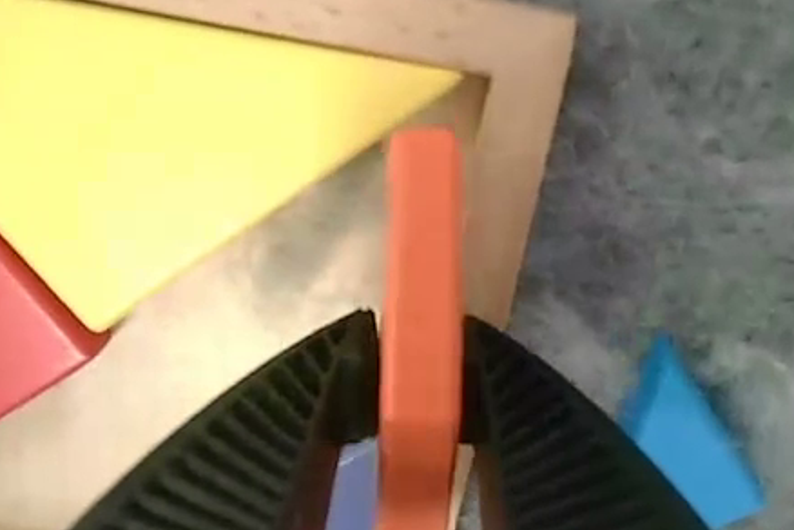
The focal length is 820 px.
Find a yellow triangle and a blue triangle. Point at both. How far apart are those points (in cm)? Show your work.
Yellow triangle: at (138, 147), depth: about 12.0 cm
Blue triangle: at (684, 438), depth: about 13.2 cm
Offset across the image: about 9.5 cm
Depth offset = 13.2 - 12.0 = 1.2 cm
Distance = sqrt(offset across the image^2 + depth offset^2) = sqrt(9.5^2 + 1.2^2) = 9.6 cm
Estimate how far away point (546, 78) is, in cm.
11.4
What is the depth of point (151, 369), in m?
0.142
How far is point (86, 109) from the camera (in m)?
0.118
